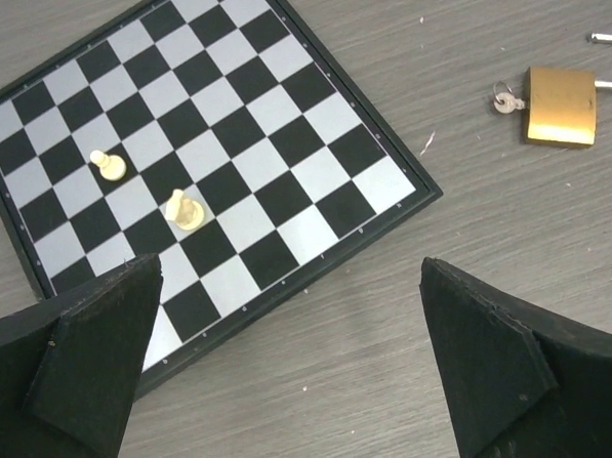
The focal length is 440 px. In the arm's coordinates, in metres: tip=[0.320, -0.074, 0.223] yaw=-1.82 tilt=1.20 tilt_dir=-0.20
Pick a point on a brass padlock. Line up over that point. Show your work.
Brass padlock: pixel (558, 105)
Spot straight below the gripper: (326, 321)
Offset right in the image ≈ 0.191 m
Offset up in the image ≈ 0.163 m
Image right, in the arm's axes = (cos(yaw), sin(yaw)) = (cos(-1.82), sin(-1.82)) = (-0.247, -0.969)
Image up, in the arm's axes = (-sin(yaw), cos(yaw)) = (0.969, -0.247)
Move = offset right × image right + offset up × image up = 0.191 × (-0.247, -0.969) + 0.163 × (0.969, -0.247) = (0.111, -0.225) m
Target = tip + move = (0.320, -0.074) + (0.111, -0.225) = (0.431, -0.299) m
Length of the move = √(0.111² + (-0.225)²) = 0.251 m
Lined up already (within 0.02 m)? 0.251 ≥ 0.02, so no
